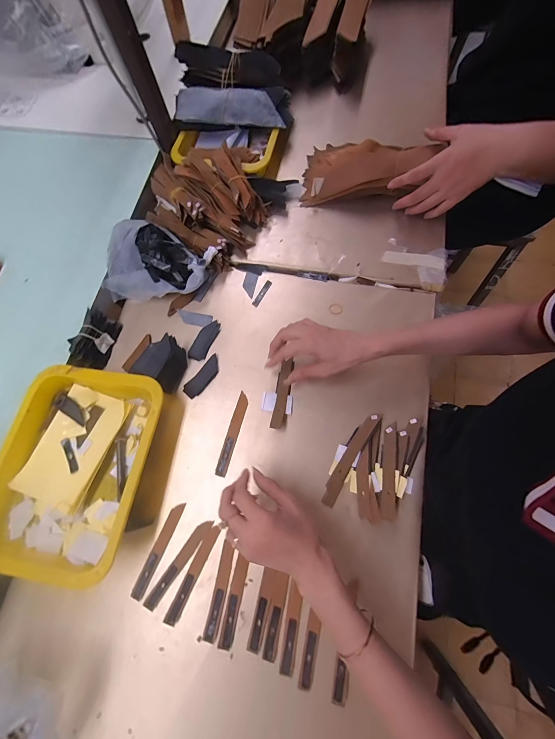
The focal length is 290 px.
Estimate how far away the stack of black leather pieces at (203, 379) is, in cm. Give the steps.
Opposite edges: (217, 357), (184, 393)
True size ~ 7.9 cm
Apparent size = sqrt((217 - 184)**2 + (393 - 357)**2) = 49 px
Depth = focal length * true size / apparent size = 290 * 7.9 / 49 = 46.8 cm
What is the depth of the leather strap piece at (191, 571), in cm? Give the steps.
Opposite edges: (217, 525), (168, 625)
True size ~ 14.7 cm
Apparent size = sqrt((217 - 168)**2 + (625 - 525)**2) = 111 px
Depth = focal length * true size / apparent size = 290 * 14.7 / 111 = 38.4 cm
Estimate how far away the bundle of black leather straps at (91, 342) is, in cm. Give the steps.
Opposite edges: (99, 310), (75, 366)
True size ~ 10.0 cm
Apparent size = sqrt((99 - 75)**2 + (366 - 310)**2) = 61 px
Depth = focal length * true size / apparent size = 290 * 10.0 / 61 = 47.5 cm
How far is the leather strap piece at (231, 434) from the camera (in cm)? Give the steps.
Opposite edges: (245, 394), (219, 476)
True size ~ 13.1 cm
Apparent size = sqrt((245 - 219)**2 + (476 - 394)**2) = 86 px
Depth = focal length * true size / apparent size = 290 * 13.1 / 86 = 44.2 cm
